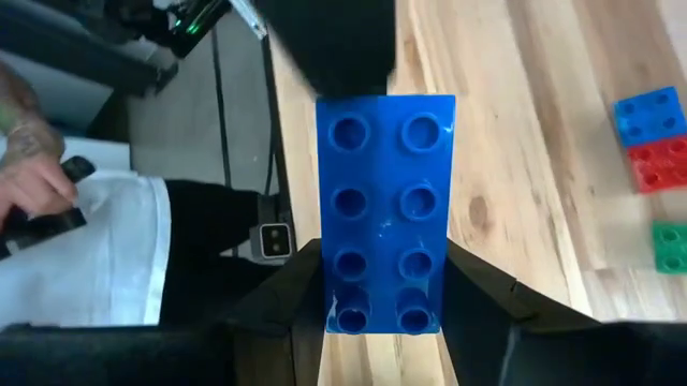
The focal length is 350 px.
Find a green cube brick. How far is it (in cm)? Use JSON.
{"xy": [669, 232], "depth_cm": 22.1}
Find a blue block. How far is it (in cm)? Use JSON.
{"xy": [384, 134], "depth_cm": 7.6}
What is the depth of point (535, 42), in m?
0.29
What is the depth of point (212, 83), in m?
1.84
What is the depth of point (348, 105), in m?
0.07
